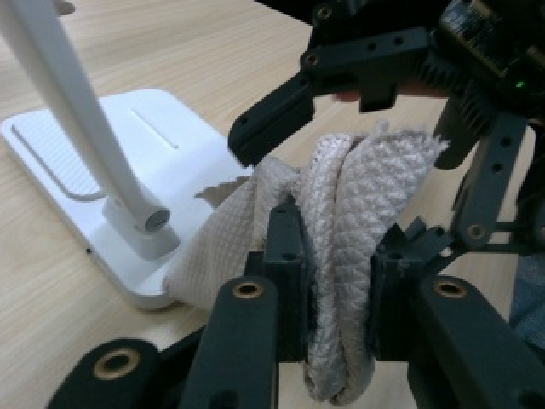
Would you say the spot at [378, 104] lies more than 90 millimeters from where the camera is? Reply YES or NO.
YES.
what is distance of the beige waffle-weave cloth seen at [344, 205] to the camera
About 83 millimeters.
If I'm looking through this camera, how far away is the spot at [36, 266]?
About 202 millimeters.
